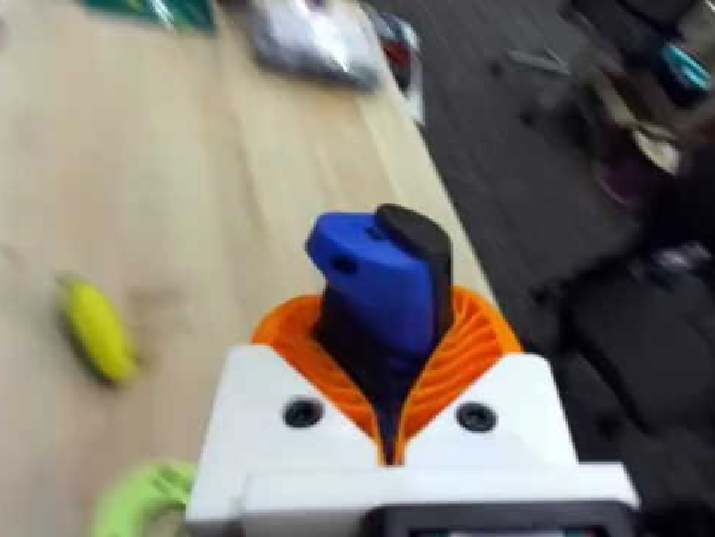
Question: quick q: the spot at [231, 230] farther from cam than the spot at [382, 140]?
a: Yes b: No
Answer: b

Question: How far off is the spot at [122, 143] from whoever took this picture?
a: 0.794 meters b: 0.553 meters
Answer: b

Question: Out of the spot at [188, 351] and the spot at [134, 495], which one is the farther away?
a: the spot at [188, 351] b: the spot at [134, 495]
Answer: a

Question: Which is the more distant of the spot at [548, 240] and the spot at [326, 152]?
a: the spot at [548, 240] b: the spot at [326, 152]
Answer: a

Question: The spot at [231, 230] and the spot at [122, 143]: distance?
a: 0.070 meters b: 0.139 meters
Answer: b

